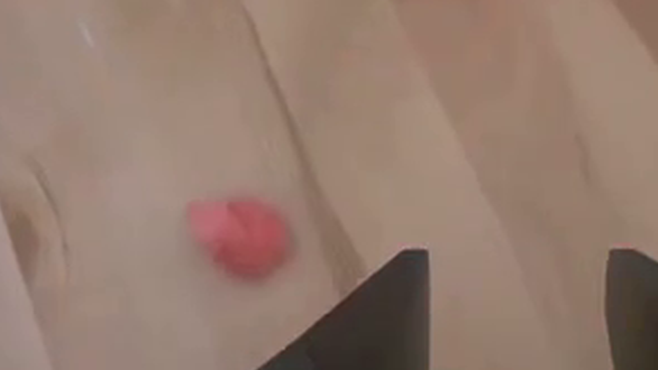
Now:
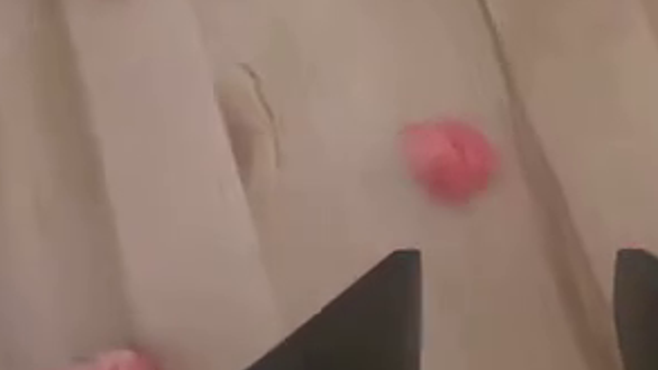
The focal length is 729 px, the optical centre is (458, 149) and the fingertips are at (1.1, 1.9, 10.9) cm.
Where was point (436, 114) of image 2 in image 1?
[226, 192]
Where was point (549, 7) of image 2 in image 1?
[337, 81]
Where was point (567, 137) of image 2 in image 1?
[360, 205]
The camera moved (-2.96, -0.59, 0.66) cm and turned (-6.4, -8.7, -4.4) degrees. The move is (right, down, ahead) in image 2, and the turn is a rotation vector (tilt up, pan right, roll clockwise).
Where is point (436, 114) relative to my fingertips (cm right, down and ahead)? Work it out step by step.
Same point in image 1: (226, 192)
Lens distortion: small
With the camera's turn undone = (226, 192) rotated by (6.4, 8.7, 4.4) degrees = (344, 97)
Parallax in x = 344 - 436 = -92 px
Pixels from centre = 344 - 458 = -114 px
Depth = (focal length * move right - pixels from centre * move ahead) / parallax = (729 * (-2.96) - (-114) * 0.66) / (-92) = (-2157.84 - (-75.24)) / (-92) = -2082.6 / (-92) = 22.6 cm
Right of the camera = (x - centre x) * depth / focal length = (436 - 458) * 22.6 / 729 = -0.7 cm
Down from the camera = (y - centre y) * depth / focal length = (114 - 149) * 22.6 / 729 = -1.1 cm
Offset = (right, down, depth) - fingertips = (-0.7, -1.1, 22.6) - (1.1, 1.9, 10.9) = (-1.8, -3.0, 11.7) cm
Between the fingers? no
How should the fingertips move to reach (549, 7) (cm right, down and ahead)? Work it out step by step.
Same point in image 1: (337, 81)
Lens distortion: small
With the camera's turn undone = (337, 81) rotated by (6.4, 8.7, 4.4) degrees = (456, -6)
Parallax in x = 456 - 549 = -93 px
Pixels from centre = 456 - 458 = -2 px
Depth = (focal length * move right - pixels from centre * move ahead) / parallax = (729 * (-2.96) - (-2) * 0.66) / (-93) = (-2157.84 - (-1.32)) / (-93) = -2156.52 / (-93) = 23.2 cm
Right of the camera = (x - centre x) * depth / focal length = (549 - 458) * 23.2 / 729 = 2.9 cm
Down from the camera = (y - centre y) * depth / focal length = (7 - 149) * 23.2 / 729 = -4.5 cm
Offset = (right, down, depth) - fingertips = (2.9, -4.5, 23.2) - (1.1, 1.9, 10.9) = (1.8, -6.4, 12.3) cm
Between the fingers? no
